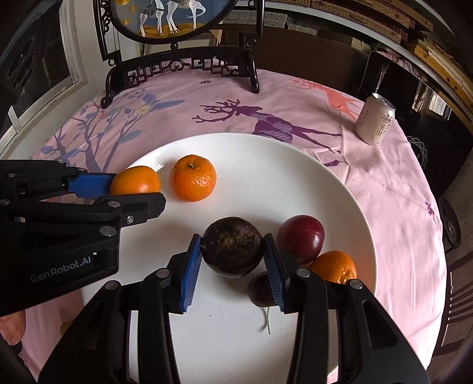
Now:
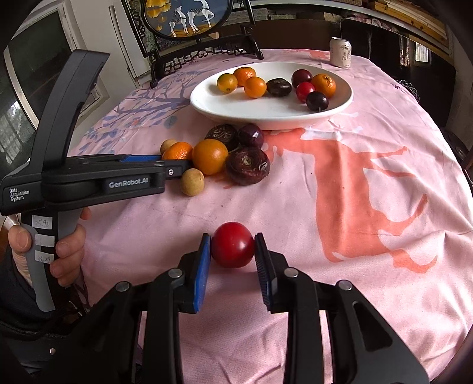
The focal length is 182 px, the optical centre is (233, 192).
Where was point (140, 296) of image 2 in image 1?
on the gripper
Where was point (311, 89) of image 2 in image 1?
hidden
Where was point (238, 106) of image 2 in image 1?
hidden
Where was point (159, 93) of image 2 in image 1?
[96, 132]
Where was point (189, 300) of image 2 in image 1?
on the gripper
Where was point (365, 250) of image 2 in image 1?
out of view
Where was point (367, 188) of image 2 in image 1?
out of view
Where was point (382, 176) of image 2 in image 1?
out of view
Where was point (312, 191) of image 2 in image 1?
out of view
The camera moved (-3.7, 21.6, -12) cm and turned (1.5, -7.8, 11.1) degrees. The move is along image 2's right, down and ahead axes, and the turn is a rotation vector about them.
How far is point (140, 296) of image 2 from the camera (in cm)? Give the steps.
Same point in image 1: it moves with the camera, so can't triangulate
Depth by eye ≈ 6.6 cm
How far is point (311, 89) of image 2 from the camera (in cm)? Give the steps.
Same point in image 1: hidden, so can't triangulate
Depth by eye ≈ 21.1 cm
